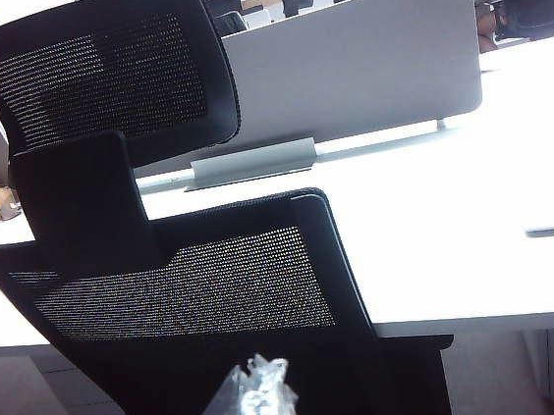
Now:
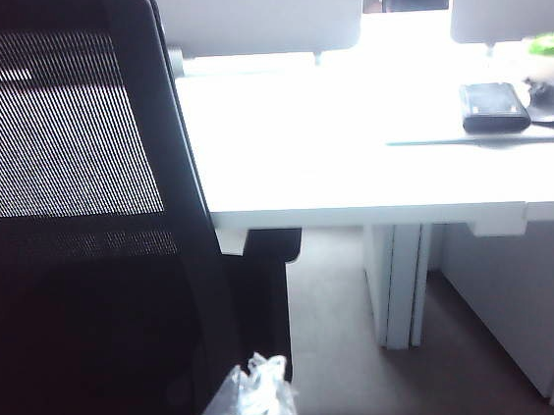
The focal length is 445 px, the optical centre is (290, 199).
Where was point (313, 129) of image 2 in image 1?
[449, 216]
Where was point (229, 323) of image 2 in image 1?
[396, 410]
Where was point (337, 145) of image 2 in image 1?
[475, 235]
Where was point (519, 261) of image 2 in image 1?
out of view
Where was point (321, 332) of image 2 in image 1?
[476, 383]
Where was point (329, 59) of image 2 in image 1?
[453, 121]
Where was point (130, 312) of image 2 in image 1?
[313, 401]
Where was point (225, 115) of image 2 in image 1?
[364, 203]
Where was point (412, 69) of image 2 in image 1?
[542, 124]
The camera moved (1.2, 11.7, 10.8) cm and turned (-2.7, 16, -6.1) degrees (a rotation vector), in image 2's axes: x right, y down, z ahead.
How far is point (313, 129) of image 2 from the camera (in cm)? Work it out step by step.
Match in image 1: (449, 216)
Lens distortion: small
Without the rotation = (449, 216) rotated by (2.7, -16, 6.1) degrees = (317, 204)
Parallax in y = 204 - 129 = 75 px
Pixels from centre = 204 - 199 = 5 px
Depth = (focal length * move down - pixels from centre * move ahead) / parallax = (445 * 11.7 - 5 * 10.8) / 75 = (5206.5 - 54) / 75 = 5152.5 / 75 = 68.7 cm
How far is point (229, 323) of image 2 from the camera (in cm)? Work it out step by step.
Match in image 1: (396, 410)
Lens distortion: small
Without the rotation = (396, 410) rotated by (2.7, -16, 6.1) degrees = (248, 384)
Parallax in y = 384 - 323 = 61 px
Pixels from centre = 384 - 199 = 185 px
Depth = (focal length * move down - pixels from centre * move ahead) / parallax = (445 * 11.7 - 185 * 10.8) / 61 = (5206.5 - 1998) / 61 = 3208.5 / 61 = 52.6 cm
